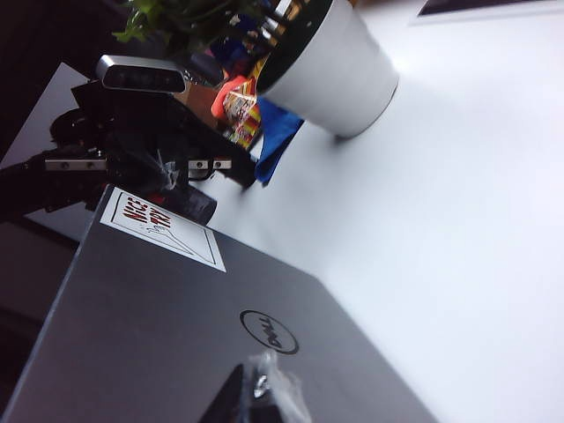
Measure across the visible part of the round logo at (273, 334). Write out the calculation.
Real size ≈ 4.0 cm
Opposite edges: (239, 314), (298, 349)
Size in the image = √((298 - 239)² + (349 - 314)²) = 69 px
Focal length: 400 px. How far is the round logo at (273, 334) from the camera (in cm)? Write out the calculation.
Distance from the camera = focal length × real size / size in the image = 400 × 4.0 / 69 = 23.2 cm
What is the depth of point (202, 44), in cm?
40.4
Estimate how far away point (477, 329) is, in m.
0.268
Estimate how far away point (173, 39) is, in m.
0.418
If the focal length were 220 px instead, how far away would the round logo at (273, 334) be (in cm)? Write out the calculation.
Distance from the camera = focal length × real size / size in the image = 220 × 4.0 / 69 = 12.8 cm
